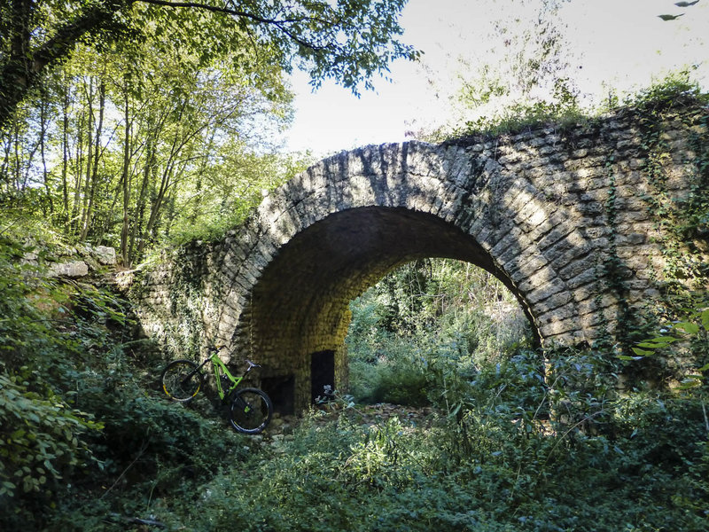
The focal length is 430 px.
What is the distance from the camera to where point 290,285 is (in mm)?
6992

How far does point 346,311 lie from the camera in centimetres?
912

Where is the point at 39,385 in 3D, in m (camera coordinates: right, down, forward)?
(-2.67, 1.01, 3.63)

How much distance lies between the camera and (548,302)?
14.0 feet

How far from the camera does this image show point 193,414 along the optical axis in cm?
538

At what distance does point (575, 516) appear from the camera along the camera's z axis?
8.24 feet

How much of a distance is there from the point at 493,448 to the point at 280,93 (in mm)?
7353

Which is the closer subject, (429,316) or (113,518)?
(113,518)

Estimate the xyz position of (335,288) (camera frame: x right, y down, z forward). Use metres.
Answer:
(-0.36, 0.43, 8.16)

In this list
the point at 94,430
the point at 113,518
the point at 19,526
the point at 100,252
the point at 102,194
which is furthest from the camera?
the point at 102,194

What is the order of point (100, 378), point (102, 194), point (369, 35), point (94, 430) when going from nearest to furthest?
point (94, 430), point (100, 378), point (369, 35), point (102, 194)

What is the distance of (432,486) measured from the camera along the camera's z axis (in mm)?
3059

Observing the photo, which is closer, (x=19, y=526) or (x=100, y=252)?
(x=19, y=526)

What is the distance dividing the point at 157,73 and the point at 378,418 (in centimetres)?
895

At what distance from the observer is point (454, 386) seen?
12.3 ft

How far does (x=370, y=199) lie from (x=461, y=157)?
3.95 ft

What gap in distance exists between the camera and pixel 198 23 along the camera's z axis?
614 cm

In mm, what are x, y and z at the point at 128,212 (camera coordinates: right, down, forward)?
(-6253, -1481, 11820)

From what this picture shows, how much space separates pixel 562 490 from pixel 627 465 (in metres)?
0.61

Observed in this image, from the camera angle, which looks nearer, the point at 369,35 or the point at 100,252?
the point at 369,35

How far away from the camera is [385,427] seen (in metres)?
4.33

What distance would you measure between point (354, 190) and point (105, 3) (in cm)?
393

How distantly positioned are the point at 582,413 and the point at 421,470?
1357 mm
